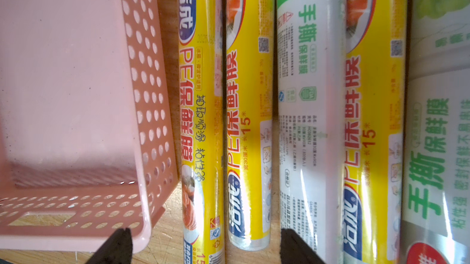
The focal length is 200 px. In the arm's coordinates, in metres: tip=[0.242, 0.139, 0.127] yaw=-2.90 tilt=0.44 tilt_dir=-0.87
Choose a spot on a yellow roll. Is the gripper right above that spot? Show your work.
Yellow roll: pixel (201, 108)
Where the gripper would land: (230, 183)
Gap right in the picture ~ -0.025 m
Gap up in the picture ~ 0.062 m
Picture right, in the arm's axes = (cos(yaw), sin(yaw)) = (cos(-2.90), sin(-2.90)) = (-0.971, -0.239)
Picture up, in the arm's axes = (-sin(yaw), cos(yaw)) = (0.239, -0.971)
Move = gap right * picture right + gap up * picture up = -0.025 * (-0.971, -0.239) + 0.062 * (0.239, -0.971) = (0.039, -0.054) m
Goal = tip + move = (0.242, 0.139) + (0.039, -0.054) = (0.281, 0.085) m
Length of the move = sqrt(0.039**2 + (-0.054)**2) = 0.067 m
Lined up (within 0.02 m)? 0.067 >= 0.02, so no
